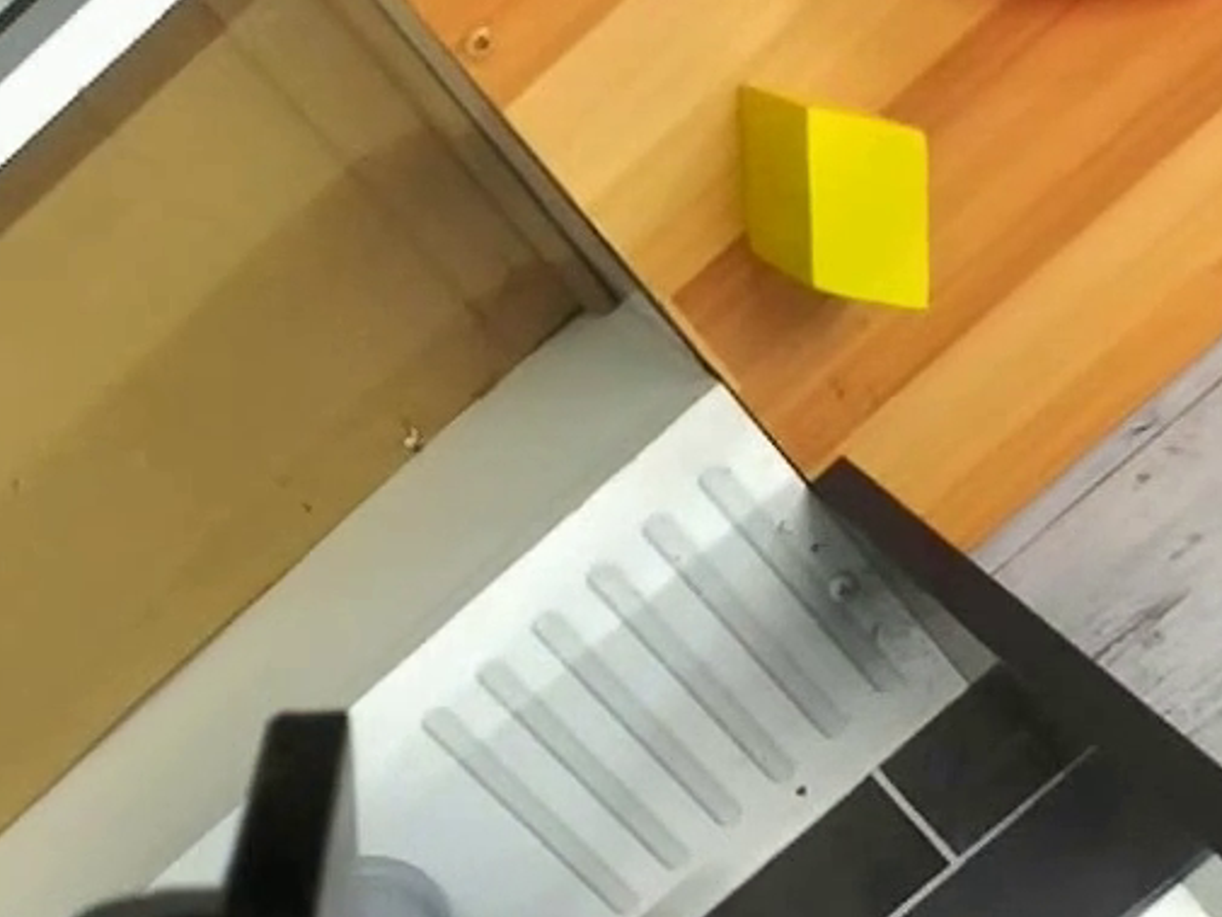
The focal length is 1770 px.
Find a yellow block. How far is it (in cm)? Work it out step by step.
Location: (843, 202)
Edge pixels: (830, 106), (834, 299)
Apparent size = sqrt((834 - 830)**2 + (299 - 106)**2) = 193 px
Physical size ~ 4.2 cm
Distance from the camera = focal length * physical size / apparent size = 1770 * 4.2 / 193 = 38.5 cm
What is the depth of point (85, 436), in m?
0.50
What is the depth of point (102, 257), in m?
0.48
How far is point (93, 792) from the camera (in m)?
0.53
